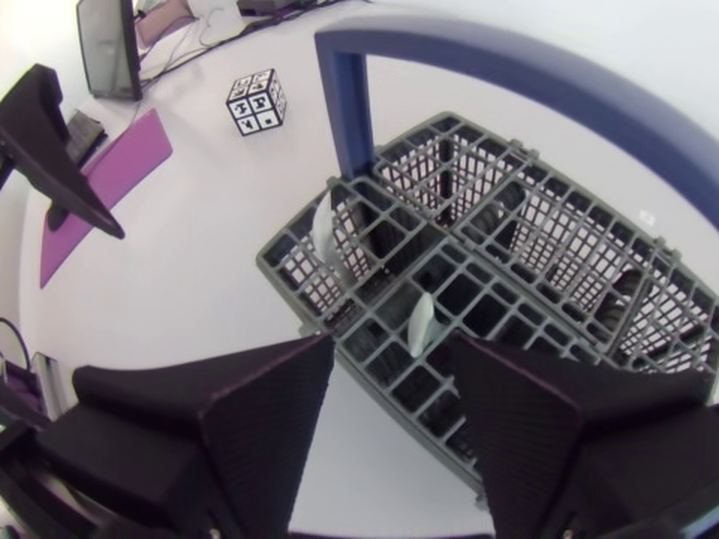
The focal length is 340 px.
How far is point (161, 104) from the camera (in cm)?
53.1
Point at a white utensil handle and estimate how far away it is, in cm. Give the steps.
Location: (418, 318)
Edges: (411, 353), (428, 293)
Size in pixels = √((428 - 411)² + (353 - 293)²) = 62 px
Real size ≈ 2.5 cm
Depth = focal length · real size / size in pixels = 340 · 2.5 / 62 = 13.7 cm
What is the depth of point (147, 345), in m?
0.267
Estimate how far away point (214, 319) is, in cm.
27.6
